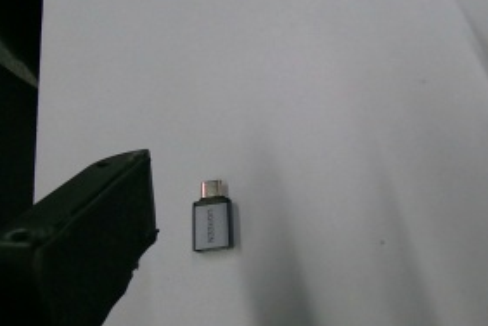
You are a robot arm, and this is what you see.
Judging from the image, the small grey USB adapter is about 2.6 centimeters long.
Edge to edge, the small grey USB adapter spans 1.5 centimeters.
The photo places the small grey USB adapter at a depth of 14.3 centimeters.
